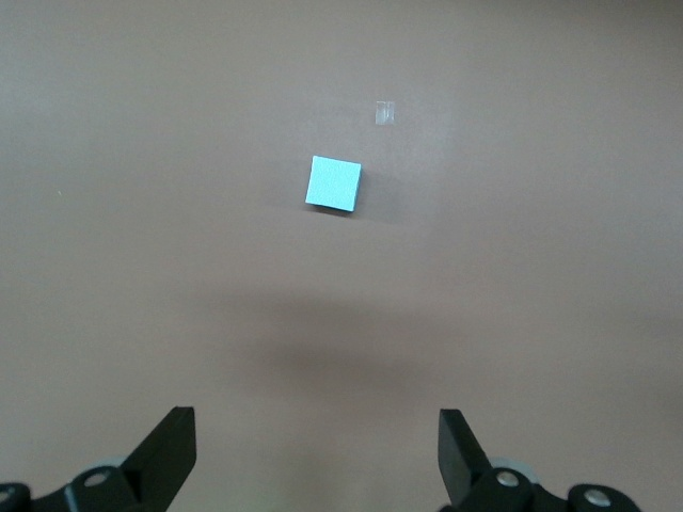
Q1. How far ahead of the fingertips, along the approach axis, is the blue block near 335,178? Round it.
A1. 38cm

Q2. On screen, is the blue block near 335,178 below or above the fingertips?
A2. above

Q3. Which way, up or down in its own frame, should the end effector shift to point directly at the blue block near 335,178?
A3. up

